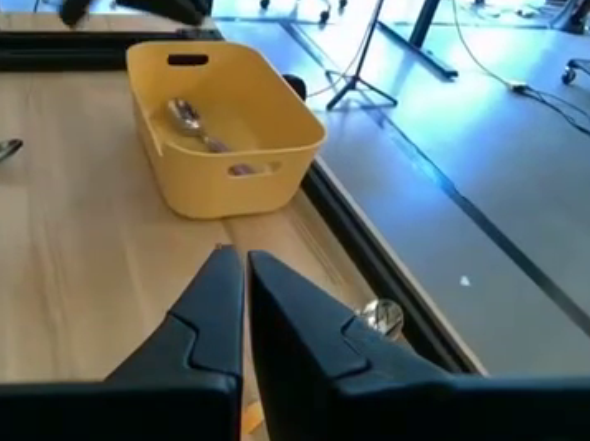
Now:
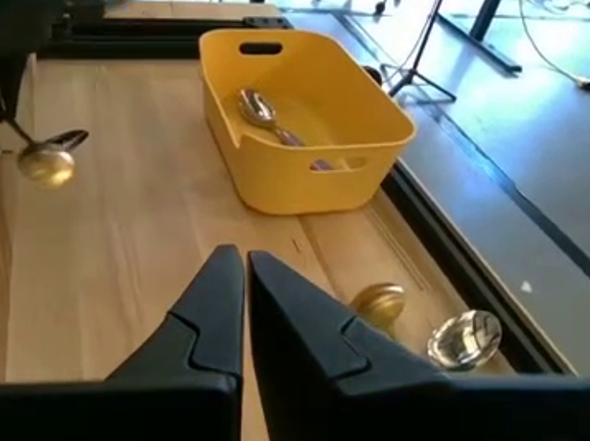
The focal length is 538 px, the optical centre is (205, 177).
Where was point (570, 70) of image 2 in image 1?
[502, 74]
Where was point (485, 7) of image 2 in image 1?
[422, 15]
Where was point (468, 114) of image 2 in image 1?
[409, 118]
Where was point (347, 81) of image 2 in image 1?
[268, 90]
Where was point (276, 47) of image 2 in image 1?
[203, 58]
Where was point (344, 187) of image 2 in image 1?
[263, 190]
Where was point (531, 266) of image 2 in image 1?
[469, 262]
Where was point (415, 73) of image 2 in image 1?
[358, 79]
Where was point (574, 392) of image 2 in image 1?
on the gripper
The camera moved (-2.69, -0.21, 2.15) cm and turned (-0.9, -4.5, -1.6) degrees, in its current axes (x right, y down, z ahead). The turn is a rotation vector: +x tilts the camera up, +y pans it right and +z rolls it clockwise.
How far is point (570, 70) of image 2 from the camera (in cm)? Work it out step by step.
Match in image 1: (502, 74)
Lens distortion: small
With the camera's turn undone = (502, 74) rotated by (0.9, 4.5, 1.6) degrees = (564, 69)
Parallax in x = 564 − 570 = -6 px, too small to triangulate
Depth by eye ≈ 293.1 cm
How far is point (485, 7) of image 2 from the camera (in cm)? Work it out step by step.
Match in image 1: (422, 15)
Lens distortion: small
With the camera's turn undone = (422, 15) rotated by (0.9, 4.5, 1.6) degrees = (479, 7)
Parallax in x = 479 − 485 = -6 px, too small to triangulate
Depth by eye ≈ 307.2 cm
